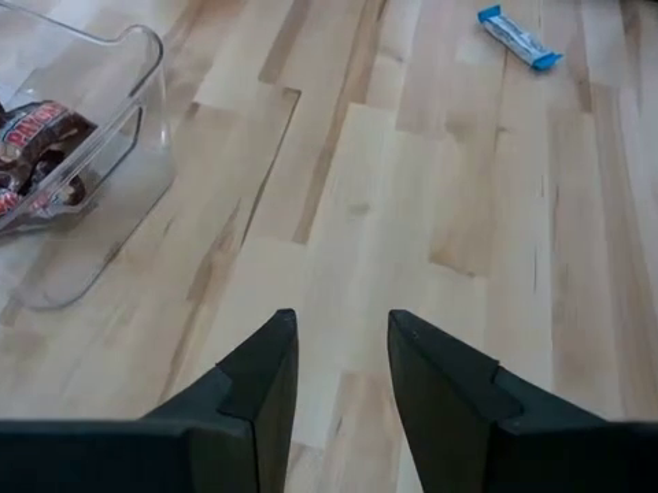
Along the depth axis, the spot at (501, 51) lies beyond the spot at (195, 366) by 19.4 cm.
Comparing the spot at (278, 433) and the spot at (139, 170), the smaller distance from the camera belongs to the spot at (278, 433).
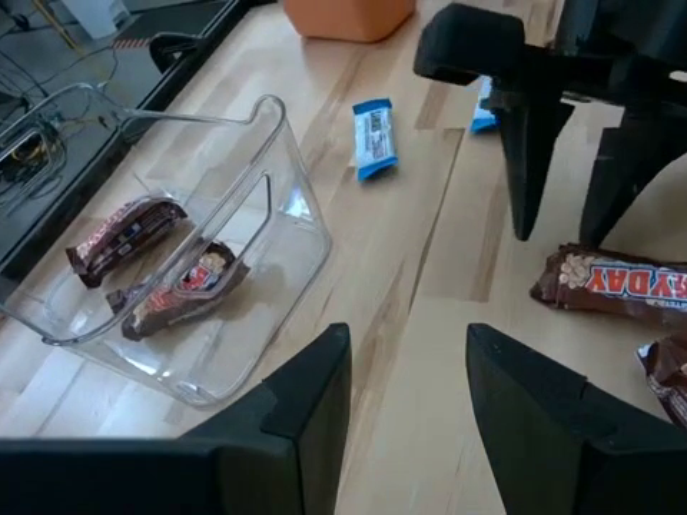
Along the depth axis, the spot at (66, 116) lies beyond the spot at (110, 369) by 6.8 cm.
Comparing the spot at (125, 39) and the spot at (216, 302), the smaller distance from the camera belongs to the spot at (216, 302).
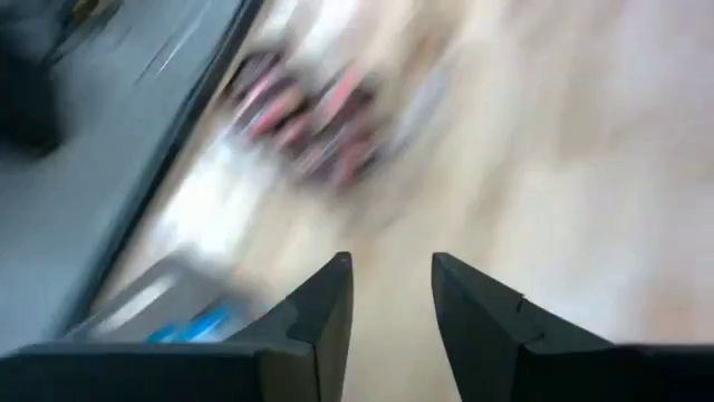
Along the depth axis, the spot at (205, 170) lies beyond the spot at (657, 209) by 14.6 cm.
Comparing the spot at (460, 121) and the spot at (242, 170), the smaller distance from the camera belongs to the spot at (460, 121).
